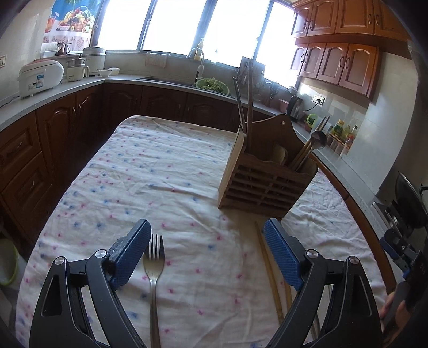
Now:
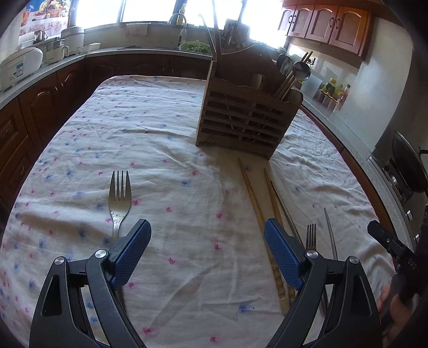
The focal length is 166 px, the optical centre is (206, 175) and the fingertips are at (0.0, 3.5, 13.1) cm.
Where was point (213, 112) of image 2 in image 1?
[238, 182]
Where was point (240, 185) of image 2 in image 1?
[256, 248]
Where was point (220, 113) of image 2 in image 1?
[244, 183]
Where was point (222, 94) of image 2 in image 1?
[248, 167]
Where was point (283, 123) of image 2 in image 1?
[298, 191]
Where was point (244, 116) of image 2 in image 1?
[265, 186]
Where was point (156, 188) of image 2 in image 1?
[187, 251]
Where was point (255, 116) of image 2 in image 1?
[274, 187]
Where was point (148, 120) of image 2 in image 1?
[173, 176]
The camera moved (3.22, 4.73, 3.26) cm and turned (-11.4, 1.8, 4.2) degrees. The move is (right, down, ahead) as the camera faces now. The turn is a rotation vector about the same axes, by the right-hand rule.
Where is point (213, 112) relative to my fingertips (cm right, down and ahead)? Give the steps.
Same point in image 1: (238, 182)
Lens distortion: too large to triangulate
Estimated depth: about 22.8 cm
Right of the camera: about 1.1 cm
Down from the camera: about -9.2 cm
Offset = (right, down, depth) - fingertips = (1.1, -9.2, 22.8) - (0.0, 3.5, 13.1) = (1.1, -12.7, 9.7) cm
Would closing now pinch that exact spot? no
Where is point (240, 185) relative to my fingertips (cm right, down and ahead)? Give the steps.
Same point in image 1: (256, 248)
Lens distortion: too large to triangulate
Estimated depth: about 22.9 cm
Right of the camera: about 4.9 cm
Down from the camera: about 1.4 cm
Offset = (right, down, depth) - fingertips = (4.9, 1.4, 22.9) - (0.0, 3.5, 13.1) = (4.9, -2.1, 9.8) cm
Would closing now pinch that exact spot? no
